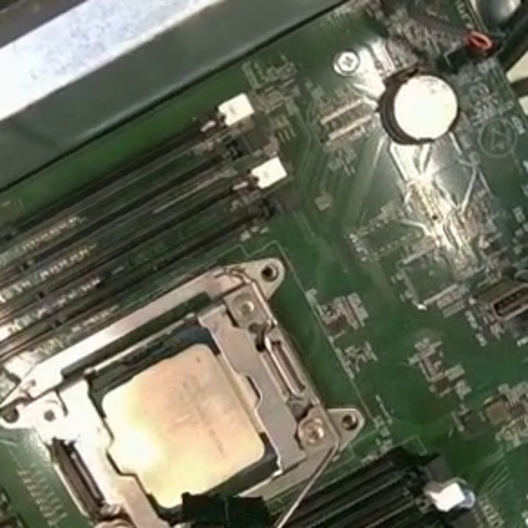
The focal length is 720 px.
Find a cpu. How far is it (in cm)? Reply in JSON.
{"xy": [179, 431], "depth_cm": 22.7}
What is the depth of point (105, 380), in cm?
22.8
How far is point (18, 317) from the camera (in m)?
0.228
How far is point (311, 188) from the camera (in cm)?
23.0
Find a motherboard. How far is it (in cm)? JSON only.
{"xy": [454, 264], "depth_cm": 23.4}
